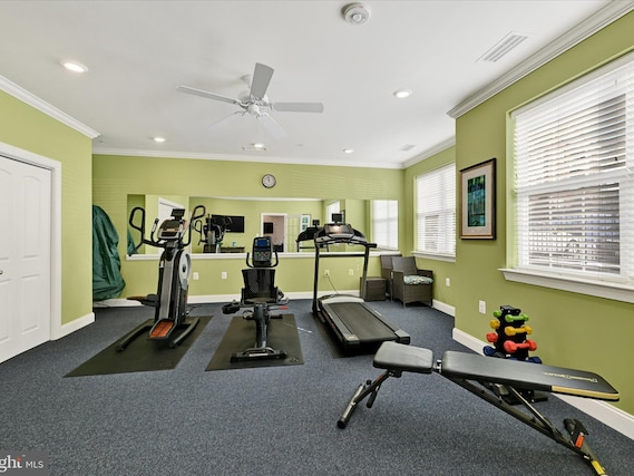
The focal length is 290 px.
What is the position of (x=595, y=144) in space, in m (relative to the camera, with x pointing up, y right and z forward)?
(0.66, 1.95, 1.98)

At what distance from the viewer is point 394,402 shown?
7.00ft

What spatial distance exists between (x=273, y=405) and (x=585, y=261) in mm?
2503

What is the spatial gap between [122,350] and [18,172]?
210 centimetres

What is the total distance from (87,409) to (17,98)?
122 inches

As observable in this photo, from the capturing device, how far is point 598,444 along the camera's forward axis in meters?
1.68

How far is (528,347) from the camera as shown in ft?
7.03

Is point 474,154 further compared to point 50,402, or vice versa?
point 474,154

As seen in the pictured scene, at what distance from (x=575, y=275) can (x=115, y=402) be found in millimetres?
3543

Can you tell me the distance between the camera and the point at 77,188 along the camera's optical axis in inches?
155

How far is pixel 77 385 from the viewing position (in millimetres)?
2477

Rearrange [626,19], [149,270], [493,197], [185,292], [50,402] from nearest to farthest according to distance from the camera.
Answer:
1. [626,19]
2. [50,402]
3. [493,197]
4. [185,292]
5. [149,270]

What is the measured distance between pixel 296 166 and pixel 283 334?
320 centimetres

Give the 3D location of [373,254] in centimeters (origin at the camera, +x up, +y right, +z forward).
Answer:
(-34, 116, 587)

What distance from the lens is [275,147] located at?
16.0 feet

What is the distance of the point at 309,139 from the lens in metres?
4.46

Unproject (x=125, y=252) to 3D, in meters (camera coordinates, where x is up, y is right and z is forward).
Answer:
(-0.24, -3.21, 5.06)

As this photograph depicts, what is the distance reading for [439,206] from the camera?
4870 millimetres

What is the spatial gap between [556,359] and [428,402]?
1.08 m

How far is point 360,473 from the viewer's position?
1522 millimetres

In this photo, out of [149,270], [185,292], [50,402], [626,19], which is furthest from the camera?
[149,270]

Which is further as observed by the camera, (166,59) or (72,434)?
(166,59)

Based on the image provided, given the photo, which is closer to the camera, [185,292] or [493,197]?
[493,197]
